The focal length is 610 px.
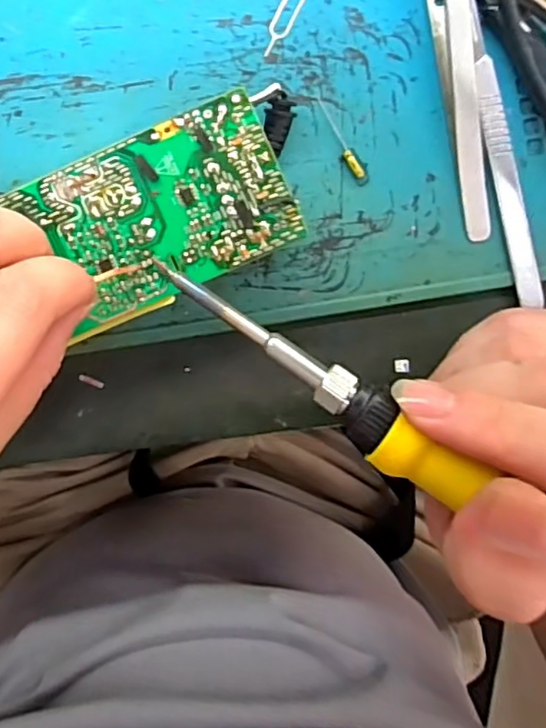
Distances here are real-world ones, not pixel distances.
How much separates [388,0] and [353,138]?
0.06 meters

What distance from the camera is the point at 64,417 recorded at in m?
0.24

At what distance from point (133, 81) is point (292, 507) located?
0.29 metres

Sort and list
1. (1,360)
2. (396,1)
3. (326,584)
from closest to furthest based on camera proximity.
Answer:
(1,360)
(396,1)
(326,584)

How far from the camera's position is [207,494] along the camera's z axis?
0.44 m

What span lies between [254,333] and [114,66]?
11.9 cm

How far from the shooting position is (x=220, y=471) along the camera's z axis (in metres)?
0.45

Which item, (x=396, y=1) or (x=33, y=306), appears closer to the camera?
(x=33, y=306)

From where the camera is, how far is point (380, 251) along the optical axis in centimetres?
24.5

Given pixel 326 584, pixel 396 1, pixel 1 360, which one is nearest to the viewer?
pixel 1 360

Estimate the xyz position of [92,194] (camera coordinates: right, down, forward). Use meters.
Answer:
(-0.062, -0.058, 0.196)

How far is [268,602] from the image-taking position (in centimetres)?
34.6

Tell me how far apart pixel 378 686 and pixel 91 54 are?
1.049 ft

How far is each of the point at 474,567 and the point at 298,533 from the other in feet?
0.78

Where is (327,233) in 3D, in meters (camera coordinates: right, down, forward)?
(0.020, -0.052, 0.240)

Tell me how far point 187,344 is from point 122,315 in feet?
0.13

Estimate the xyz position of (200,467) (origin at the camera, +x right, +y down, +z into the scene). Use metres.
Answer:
(-0.055, 0.068, 0.457)

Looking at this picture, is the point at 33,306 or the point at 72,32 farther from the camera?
the point at 72,32

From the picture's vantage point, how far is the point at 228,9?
0.698 ft

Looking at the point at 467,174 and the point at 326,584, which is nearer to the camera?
the point at 467,174

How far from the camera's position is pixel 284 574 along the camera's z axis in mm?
378

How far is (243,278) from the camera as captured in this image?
24.0 centimetres

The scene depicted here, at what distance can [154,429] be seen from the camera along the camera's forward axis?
253mm
